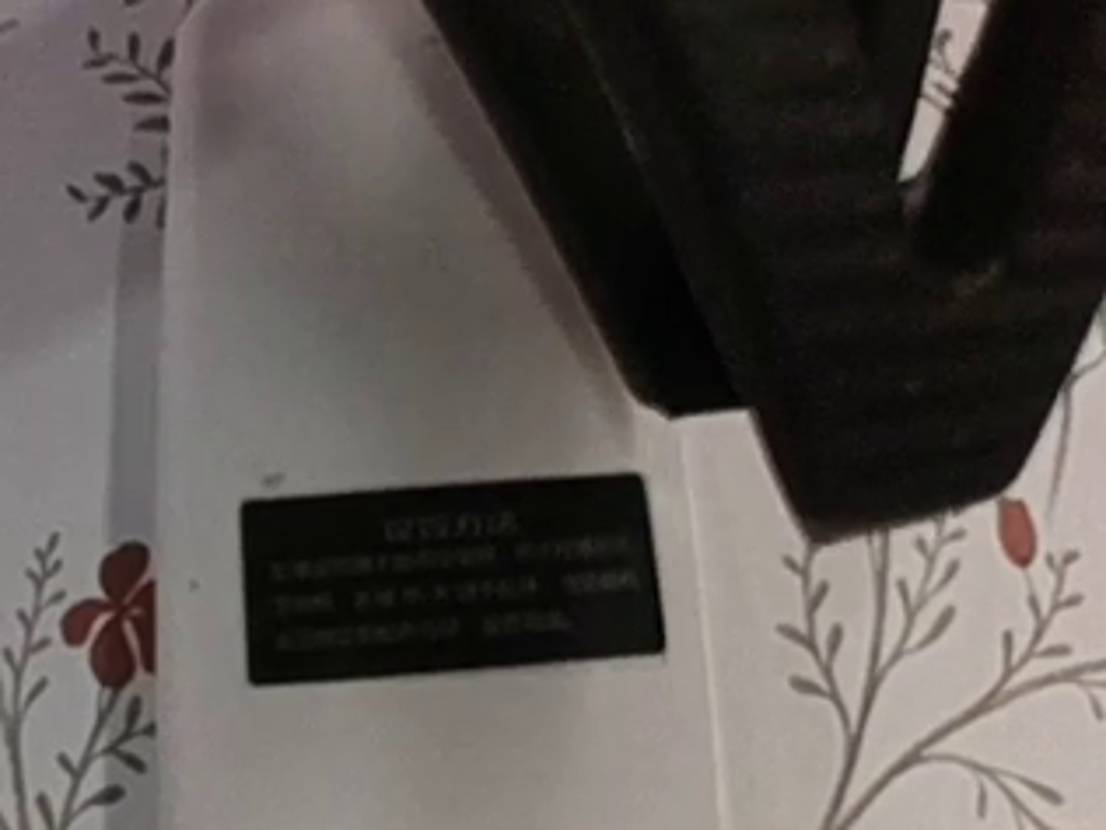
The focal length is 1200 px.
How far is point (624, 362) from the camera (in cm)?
8.4
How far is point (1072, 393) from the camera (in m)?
0.132
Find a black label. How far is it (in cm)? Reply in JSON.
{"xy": [505, 569], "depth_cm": 10.5}
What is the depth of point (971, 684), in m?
0.122
